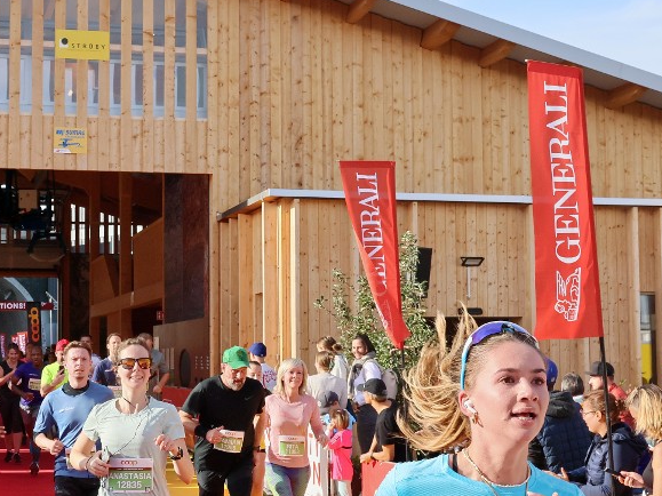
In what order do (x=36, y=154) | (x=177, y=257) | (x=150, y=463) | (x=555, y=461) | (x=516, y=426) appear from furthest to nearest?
(x=177, y=257)
(x=36, y=154)
(x=555, y=461)
(x=150, y=463)
(x=516, y=426)

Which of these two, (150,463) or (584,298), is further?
(584,298)

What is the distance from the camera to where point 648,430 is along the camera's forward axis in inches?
272

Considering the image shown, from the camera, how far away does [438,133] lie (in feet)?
75.3

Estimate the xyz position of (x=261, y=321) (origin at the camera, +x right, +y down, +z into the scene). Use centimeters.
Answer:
(-127, 134, 2090)

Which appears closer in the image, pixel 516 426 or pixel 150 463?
pixel 516 426

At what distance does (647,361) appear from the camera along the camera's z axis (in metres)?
20.9

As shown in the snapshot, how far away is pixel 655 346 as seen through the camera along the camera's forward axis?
2093 centimetres

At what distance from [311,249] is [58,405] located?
37.9 ft

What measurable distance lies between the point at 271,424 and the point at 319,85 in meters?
13.7

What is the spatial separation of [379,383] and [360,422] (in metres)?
1.11

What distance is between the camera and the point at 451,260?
20248 millimetres

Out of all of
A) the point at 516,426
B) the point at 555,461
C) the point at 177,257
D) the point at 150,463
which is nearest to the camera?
the point at 516,426

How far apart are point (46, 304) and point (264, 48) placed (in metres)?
22.4

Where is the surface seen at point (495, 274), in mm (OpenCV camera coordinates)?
(2890, 475, 20450)

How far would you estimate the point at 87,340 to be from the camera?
12784 millimetres

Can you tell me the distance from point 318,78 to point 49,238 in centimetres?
2104

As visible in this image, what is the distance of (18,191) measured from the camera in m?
35.9

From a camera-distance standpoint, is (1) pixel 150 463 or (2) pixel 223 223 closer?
(1) pixel 150 463

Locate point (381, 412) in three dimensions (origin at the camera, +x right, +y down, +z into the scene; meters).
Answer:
(0.46, 1.50, 10.56)

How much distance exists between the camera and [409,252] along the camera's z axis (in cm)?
1793

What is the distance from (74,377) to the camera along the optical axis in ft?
26.2

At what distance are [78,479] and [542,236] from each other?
4.03m
